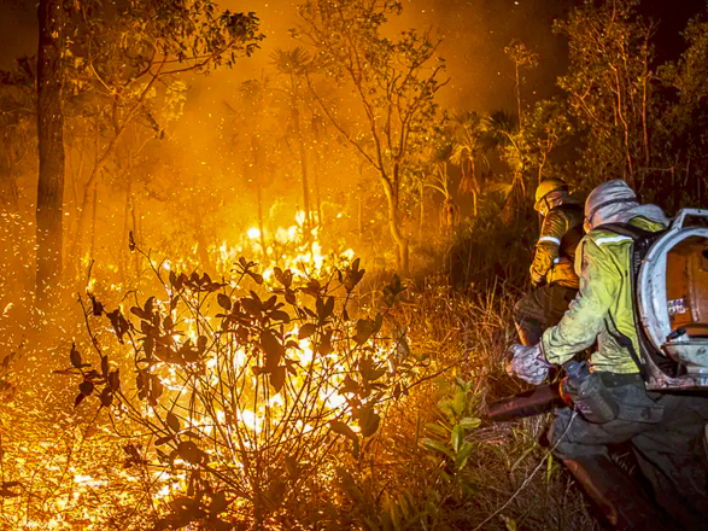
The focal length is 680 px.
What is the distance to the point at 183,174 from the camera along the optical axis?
1455 inches

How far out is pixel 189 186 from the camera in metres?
37.4

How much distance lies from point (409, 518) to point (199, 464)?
3.82ft

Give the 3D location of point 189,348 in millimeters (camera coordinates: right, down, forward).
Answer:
(-831, 420, 3509)

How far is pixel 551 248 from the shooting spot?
5.53 m

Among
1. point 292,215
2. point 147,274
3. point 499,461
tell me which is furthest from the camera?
point 292,215

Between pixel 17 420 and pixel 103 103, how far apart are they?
1329 cm

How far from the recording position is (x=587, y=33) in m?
16.4

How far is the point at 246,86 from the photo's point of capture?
36063 mm

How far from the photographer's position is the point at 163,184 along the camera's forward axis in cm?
3369

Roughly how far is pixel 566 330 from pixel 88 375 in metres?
2.24

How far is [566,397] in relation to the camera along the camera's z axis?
10.5 ft

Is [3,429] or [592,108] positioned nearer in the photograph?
[3,429]

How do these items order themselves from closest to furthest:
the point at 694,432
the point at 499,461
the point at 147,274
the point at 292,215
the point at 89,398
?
the point at 694,432 → the point at 499,461 → the point at 89,398 → the point at 147,274 → the point at 292,215

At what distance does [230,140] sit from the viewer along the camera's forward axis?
129 feet

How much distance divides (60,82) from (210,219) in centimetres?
2934

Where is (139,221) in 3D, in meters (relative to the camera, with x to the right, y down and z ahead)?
(-10.89, -2.24, 35.28)

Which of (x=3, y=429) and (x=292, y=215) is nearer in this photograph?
(x=3, y=429)

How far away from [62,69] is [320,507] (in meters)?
7.15

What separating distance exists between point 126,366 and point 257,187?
113 ft

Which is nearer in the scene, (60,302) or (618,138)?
(60,302)

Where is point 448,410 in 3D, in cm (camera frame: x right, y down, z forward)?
(55, 85, 395)

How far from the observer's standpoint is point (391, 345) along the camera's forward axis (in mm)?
5488
